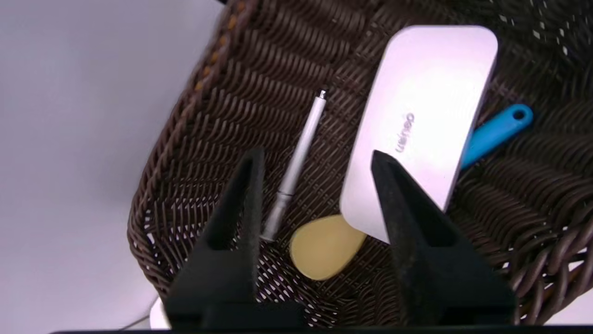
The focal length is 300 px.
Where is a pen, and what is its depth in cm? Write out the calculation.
Pixel: (296, 163)
Opposite edges: (266, 240), (324, 91)
Apparent size = sqrt((324 - 266)^2 + (240 - 91)^2) = 160 px
Real size: about 13.9 cm
Distance = focal length * real size / apparent size = 300 * 13.9 / 160 = 26.1 cm
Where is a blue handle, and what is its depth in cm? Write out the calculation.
Pixel: (498, 132)
Opposite edges: (485, 123), (500, 144)
Apparent size = sqrt((500 - 485)^2 + (144 - 123)^2) = 26 px
Real size: about 1.5 cm
Distance = focal length * real size / apparent size = 300 * 1.5 / 26 = 17.3 cm
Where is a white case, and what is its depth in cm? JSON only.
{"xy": [421, 121], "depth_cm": 16.5}
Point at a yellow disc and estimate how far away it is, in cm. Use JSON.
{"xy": [324, 246], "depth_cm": 21.8}
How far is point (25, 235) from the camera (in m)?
0.190
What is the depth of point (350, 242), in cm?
21.3
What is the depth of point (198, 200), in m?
0.248
